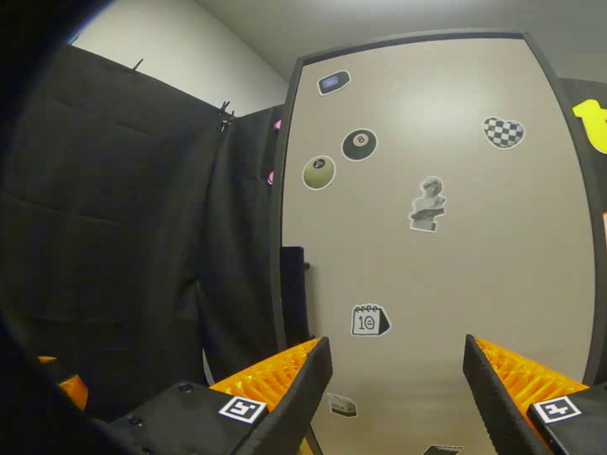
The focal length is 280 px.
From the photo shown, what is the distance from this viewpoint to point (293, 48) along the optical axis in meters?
2.111

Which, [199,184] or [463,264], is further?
[199,184]

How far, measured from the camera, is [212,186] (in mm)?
1176

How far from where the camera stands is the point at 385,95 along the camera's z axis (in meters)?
0.312

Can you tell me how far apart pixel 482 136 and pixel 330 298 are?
273 mm

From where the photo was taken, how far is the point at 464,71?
25.7 centimetres

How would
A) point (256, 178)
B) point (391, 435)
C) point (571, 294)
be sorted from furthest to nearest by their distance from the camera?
point (256, 178), point (391, 435), point (571, 294)

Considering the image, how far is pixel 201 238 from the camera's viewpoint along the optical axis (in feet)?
3.946

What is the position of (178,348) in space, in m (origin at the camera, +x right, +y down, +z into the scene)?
(-0.638, 0.593, 1.088)

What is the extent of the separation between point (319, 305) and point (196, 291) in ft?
3.260

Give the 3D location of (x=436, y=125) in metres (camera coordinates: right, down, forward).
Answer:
(0.141, -0.137, 0.271)

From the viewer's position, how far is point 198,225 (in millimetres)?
1205

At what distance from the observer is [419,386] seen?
9.71 inches

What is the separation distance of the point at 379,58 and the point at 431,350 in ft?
1.450

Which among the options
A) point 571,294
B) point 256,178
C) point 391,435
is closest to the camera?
point 571,294

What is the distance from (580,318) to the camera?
0.159 m

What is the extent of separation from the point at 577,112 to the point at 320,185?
0.882m

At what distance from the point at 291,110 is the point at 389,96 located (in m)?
0.153

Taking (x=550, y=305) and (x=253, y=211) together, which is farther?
(x=253, y=211)

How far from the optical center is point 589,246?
0.163 m

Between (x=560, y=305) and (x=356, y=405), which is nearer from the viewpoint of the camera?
(x=560, y=305)

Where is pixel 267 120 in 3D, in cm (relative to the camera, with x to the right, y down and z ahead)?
(-17.1, -48.4, 105.7)

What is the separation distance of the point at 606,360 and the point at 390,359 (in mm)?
841
